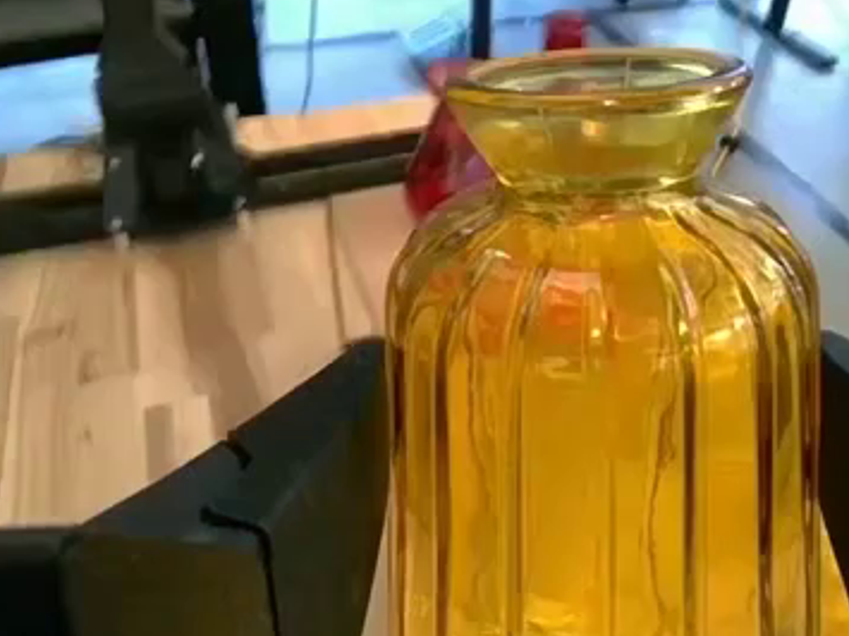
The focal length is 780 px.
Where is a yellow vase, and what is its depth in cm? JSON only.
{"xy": [603, 290], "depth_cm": 8.2}
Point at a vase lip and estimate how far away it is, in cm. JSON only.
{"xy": [692, 75], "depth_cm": 8.9}
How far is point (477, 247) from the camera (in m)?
0.089
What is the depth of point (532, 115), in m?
0.082
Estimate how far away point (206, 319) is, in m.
0.630
